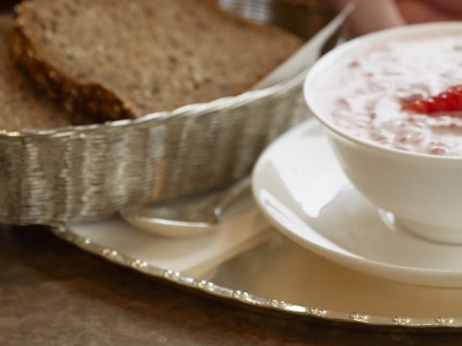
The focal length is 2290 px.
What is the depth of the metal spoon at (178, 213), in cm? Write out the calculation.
Opposite edges: (121, 217), (249, 183)
Actual size across the line of sight ≈ 5.4 cm
Size in pixels = sqrt((249 - 121)^2 + (217 - 183)^2) = 132 px
Depth = focal length * actual size / size in pixels = 2290 * 5.4 / 132 = 93.7 cm
